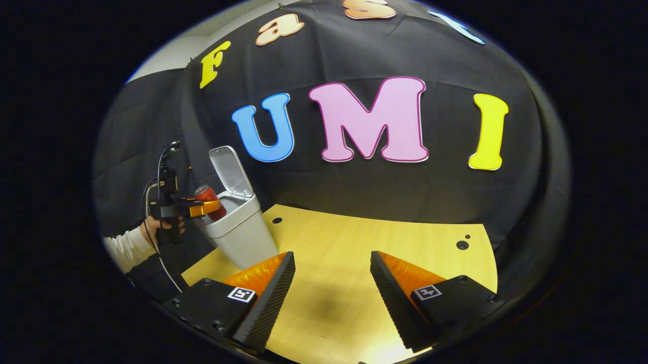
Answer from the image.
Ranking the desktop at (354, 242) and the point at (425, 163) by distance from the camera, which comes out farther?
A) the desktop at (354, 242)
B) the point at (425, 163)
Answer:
A) the desktop at (354, 242)
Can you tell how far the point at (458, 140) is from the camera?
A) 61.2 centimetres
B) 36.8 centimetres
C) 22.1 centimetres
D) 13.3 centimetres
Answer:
B) 36.8 centimetres
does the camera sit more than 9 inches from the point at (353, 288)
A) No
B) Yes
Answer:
B) Yes
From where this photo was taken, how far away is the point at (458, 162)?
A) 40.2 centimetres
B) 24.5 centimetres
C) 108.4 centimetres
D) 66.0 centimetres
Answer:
A) 40.2 centimetres
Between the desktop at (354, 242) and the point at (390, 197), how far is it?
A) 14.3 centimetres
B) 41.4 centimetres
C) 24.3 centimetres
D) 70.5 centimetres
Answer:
C) 24.3 centimetres
